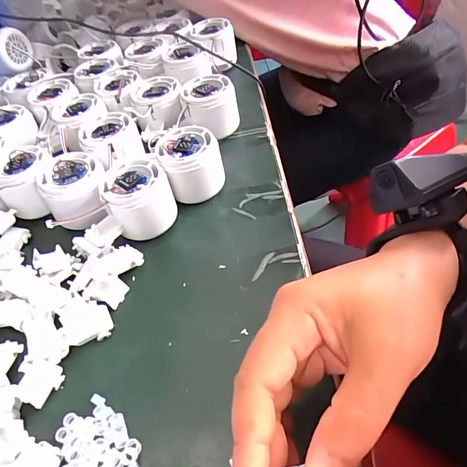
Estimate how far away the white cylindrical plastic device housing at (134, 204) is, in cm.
35.8
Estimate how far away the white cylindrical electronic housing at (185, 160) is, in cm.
38.0
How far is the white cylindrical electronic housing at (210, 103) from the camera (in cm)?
44.4
